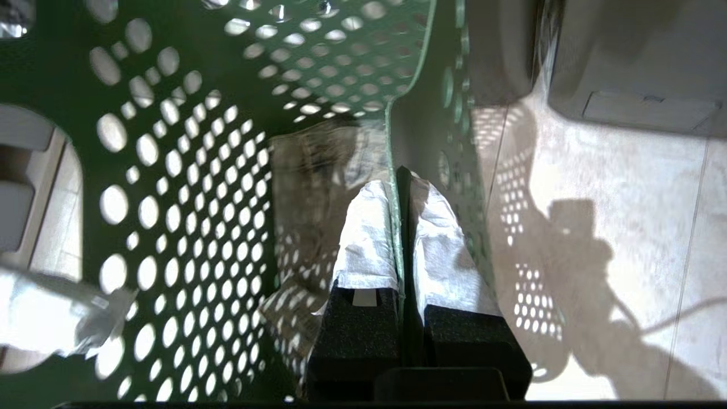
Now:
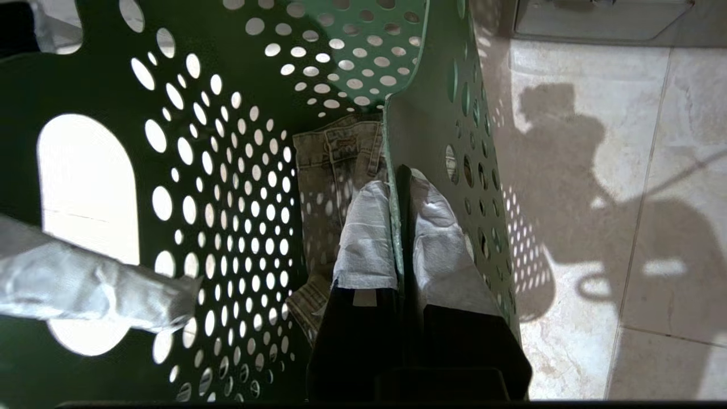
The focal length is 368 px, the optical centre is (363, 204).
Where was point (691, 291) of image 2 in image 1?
out of view
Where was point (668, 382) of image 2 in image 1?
out of view
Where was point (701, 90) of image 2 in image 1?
out of view
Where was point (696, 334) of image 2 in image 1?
out of view
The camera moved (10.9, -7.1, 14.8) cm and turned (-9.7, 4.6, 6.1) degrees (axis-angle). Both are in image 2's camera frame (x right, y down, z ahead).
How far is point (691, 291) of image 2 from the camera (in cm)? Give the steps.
Match in image 1: out of view, so can't triangulate
Depth by eye ≈ 47.6 cm
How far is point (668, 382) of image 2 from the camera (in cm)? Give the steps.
Match in image 1: out of view, so can't triangulate
Depth by eye ≈ 49.4 cm
